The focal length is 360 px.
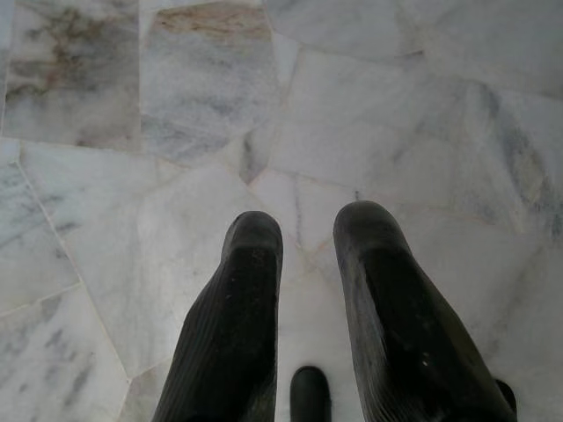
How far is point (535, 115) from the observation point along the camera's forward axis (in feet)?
2.599

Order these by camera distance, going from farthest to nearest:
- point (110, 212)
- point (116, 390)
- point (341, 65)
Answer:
1. point (341, 65)
2. point (110, 212)
3. point (116, 390)

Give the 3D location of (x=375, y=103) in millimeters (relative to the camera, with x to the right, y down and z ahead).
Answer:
(198, -251, 801)

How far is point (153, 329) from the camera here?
0.673 metres

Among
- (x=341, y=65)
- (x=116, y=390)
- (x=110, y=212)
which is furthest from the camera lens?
(x=341, y=65)

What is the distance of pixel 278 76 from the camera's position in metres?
0.810

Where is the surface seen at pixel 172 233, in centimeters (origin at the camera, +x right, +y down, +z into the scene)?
(-23.2, 3.8, 71.9)

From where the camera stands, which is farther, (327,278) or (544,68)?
(544,68)

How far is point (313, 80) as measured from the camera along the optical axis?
81.0cm

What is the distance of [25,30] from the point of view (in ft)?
2.866

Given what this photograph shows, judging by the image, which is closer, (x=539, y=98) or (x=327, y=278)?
(x=327, y=278)

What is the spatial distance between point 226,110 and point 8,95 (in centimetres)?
52.8

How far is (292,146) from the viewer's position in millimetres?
761

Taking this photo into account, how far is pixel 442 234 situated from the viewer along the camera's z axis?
709mm

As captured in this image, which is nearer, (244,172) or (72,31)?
(244,172)

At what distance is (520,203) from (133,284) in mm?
794

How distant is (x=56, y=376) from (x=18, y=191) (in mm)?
394

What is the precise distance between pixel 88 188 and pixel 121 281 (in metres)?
0.219

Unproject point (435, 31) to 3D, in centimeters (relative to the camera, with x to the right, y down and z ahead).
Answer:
(35.9, -44.8, 86.0)

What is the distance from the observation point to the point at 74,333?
0.675 metres

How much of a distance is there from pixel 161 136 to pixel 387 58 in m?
0.554

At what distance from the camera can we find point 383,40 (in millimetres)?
851

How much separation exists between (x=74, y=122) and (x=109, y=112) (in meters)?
0.083
